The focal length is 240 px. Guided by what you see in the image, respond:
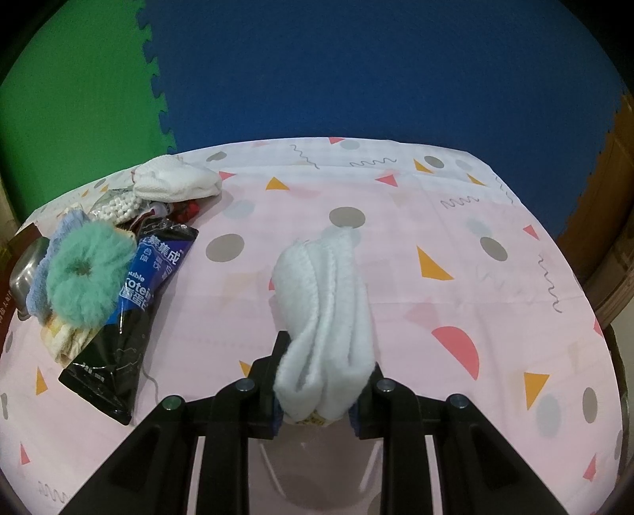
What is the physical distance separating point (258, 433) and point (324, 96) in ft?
1.27

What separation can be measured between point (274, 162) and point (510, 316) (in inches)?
11.62

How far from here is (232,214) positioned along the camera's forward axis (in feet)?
0.69

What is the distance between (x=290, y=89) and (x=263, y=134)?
3.40 inches

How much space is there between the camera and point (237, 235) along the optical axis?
0.19 m

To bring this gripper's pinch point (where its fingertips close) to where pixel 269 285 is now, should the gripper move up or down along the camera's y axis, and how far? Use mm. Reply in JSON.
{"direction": "up", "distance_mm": 28}

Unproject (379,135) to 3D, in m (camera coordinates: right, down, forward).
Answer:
(0.107, -0.218, 0.331)

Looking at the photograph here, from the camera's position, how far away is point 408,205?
21.5cm

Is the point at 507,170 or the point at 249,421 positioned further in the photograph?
the point at 507,170

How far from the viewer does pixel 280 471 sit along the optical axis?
8.4 cm

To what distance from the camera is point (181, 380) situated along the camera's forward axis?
0.11m

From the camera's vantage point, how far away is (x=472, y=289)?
0.15m

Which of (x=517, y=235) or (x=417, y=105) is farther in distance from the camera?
(x=417, y=105)

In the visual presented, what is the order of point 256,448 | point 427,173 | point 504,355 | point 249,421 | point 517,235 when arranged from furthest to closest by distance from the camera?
point 427,173 → point 517,235 → point 504,355 → point 256,448 → point 249,421

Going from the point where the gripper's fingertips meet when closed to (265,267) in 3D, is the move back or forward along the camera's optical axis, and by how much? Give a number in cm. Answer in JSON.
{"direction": "forward", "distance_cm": 3.7}

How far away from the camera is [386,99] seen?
287mm

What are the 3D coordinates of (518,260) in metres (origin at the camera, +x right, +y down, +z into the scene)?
(0.193, -0.012, 0.168)

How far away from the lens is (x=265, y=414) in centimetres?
6.6

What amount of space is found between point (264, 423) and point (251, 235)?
0.496 ft

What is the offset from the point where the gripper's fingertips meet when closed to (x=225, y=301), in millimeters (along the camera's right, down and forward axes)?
(-57, -18, 19)

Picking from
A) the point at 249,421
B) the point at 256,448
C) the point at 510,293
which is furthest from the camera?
the point at 510,293

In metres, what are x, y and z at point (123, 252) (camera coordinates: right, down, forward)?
(-0.125, -0.014, 0.125)

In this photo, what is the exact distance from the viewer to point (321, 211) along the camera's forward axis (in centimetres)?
20.7

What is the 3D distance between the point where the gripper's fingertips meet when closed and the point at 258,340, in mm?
31

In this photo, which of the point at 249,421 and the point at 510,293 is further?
the point at 510,293

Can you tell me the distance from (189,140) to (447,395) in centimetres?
47.1

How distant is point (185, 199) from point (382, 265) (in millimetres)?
169
